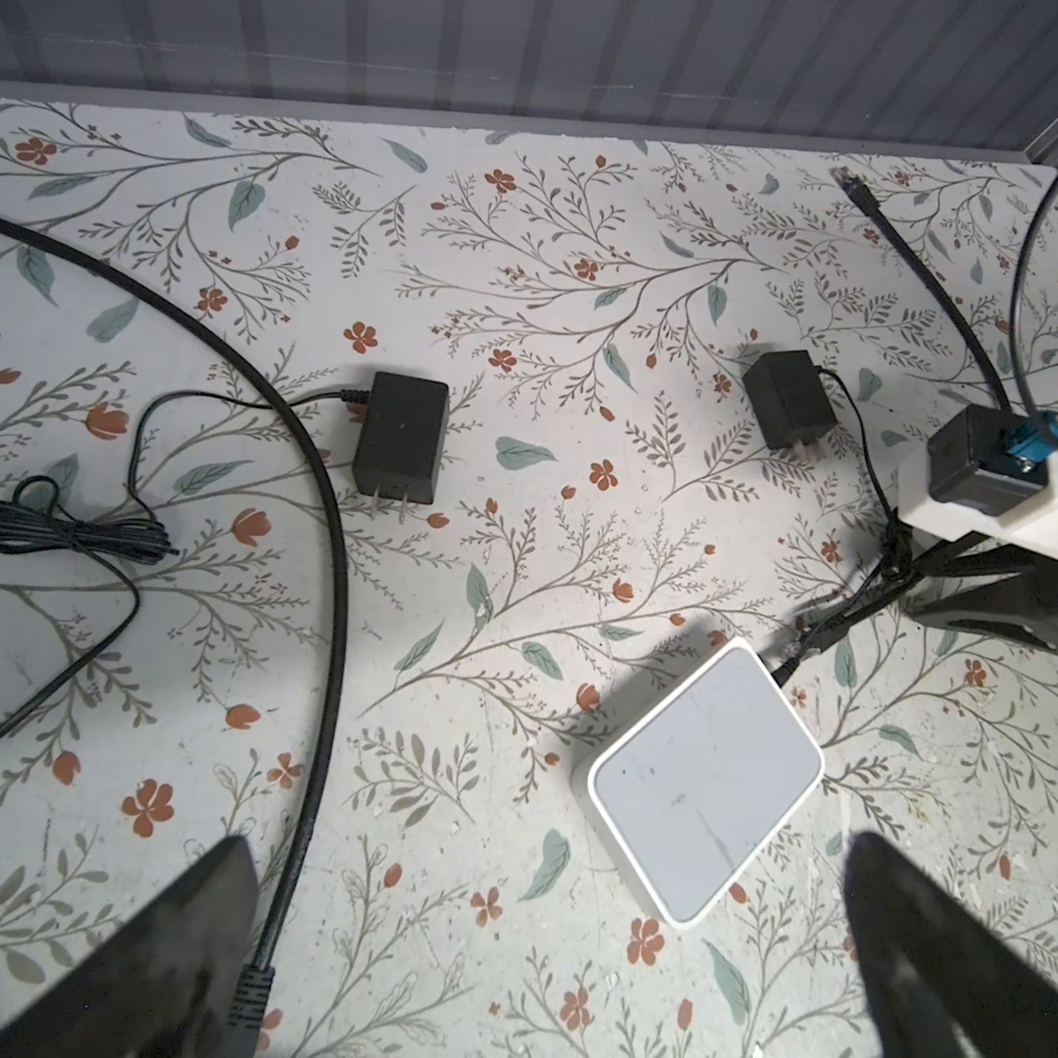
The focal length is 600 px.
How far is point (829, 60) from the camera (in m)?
0.466
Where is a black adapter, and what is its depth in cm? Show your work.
Location: (786, 391)
Edges: (772, 351), (804, 442)
Size in the image = sqrt((804 - 772)**2 + (442 - 351)**2) = 96 px
Actual size ~ 5.5 cm
Depth = focal length * actual size / size in the image = 600 * 5.5 / 96 = 34.4 cm
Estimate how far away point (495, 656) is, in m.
0.269
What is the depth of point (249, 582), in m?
0.251
